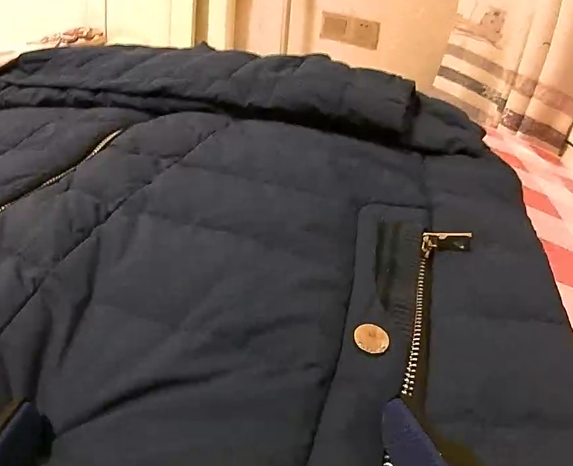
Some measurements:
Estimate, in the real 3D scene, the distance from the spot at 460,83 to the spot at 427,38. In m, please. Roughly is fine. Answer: Measured in 3D, the distance from the spot at 460,83 to the spot at 427,38 is 0.34 m.
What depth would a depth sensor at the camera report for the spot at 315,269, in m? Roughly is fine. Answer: The z-distance from the camera to the spot at 315,269 is 0.15 m.
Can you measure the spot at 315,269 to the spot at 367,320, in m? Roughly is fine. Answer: Between the spot at 315,269 and the spot at 367,320, the distance is 0.03 m.
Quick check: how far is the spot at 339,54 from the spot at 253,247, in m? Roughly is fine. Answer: distance from the spot at 339,54 to the spot at 253,247 is roughly 1.19 m
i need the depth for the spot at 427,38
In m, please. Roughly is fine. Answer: Measured from the camera, the spot at 427,38 is 1.11 m away.
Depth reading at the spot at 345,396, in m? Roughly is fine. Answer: In this image, the depth of the spot at 345,396 is roughly 0.11 m.
